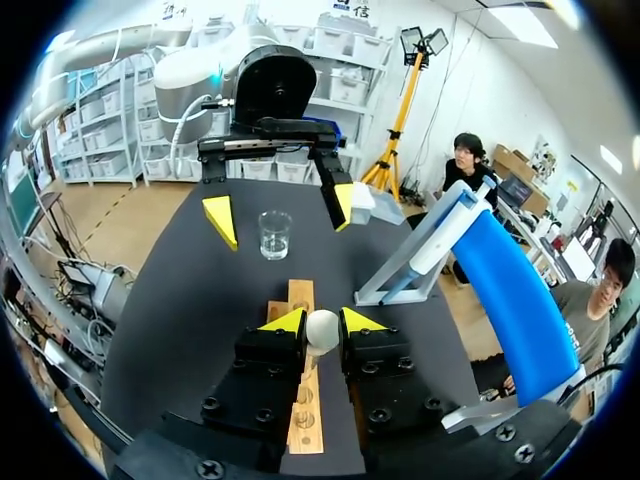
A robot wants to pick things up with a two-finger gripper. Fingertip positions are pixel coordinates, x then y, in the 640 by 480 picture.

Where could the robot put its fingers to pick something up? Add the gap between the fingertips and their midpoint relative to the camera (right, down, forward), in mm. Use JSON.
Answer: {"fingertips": [[254, 232], [295, 234]], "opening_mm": 84, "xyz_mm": [-99, -2, 418]}

